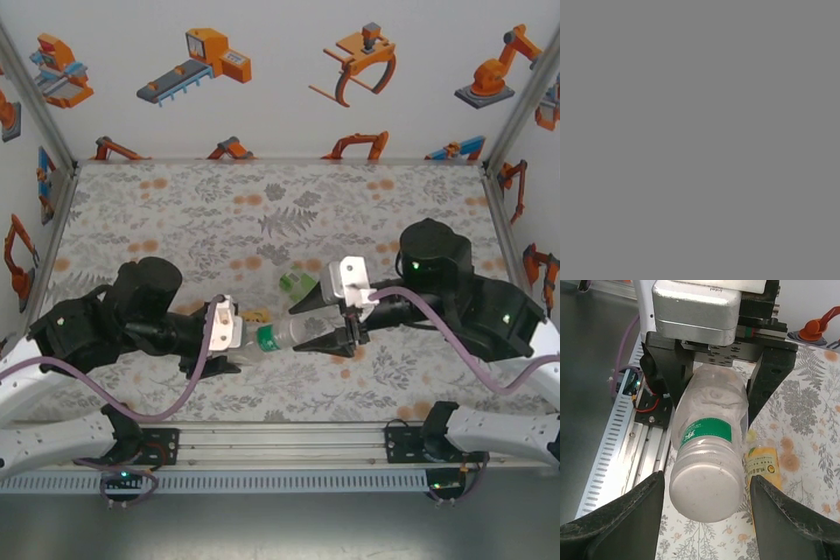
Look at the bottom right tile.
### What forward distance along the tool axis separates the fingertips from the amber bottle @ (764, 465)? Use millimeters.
Something like 217 millimeters.

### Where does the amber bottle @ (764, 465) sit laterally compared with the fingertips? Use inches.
From here, 4.0 inches to the right.

